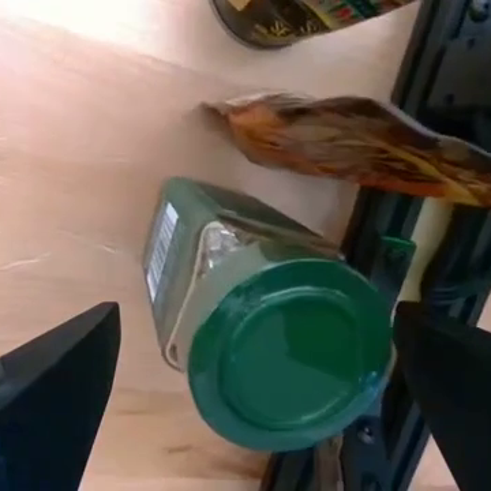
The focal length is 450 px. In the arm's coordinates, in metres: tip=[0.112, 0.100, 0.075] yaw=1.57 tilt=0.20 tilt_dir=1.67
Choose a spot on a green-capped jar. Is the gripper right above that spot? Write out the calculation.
Green-capped jar: pixel (266, 328)
Going straight down, the gripper lands at: (267, 320)
Error right in the image ≈ -0.006 m
Error up in the image ≈ 0.009 m
Image right, in the arm's axes = (cos(yaw), sin(yaw)) = (cos(1.57), sin(1.57)) = (0.001, 1.000)
Image up, in the arm's axes = (-sin(yaw), cos(yaw)) = (-1.000, 0.001)
Move = error right * image right + error up * image up = -0.006 * (0.001, 1.000) + 0.009 * (-1.000, 0.001) = (-0.009, -0.006) m
Target = tip + move = (0.112, 0.100) + (-0.009, -0.006) = (0.103, 0.094) m
Distance to move = sqrt((-0.009)^2 + (-0.006)^2) = 0.011 m
Lined up (within 0.02 m)? 0.011 < 0.02, so yes
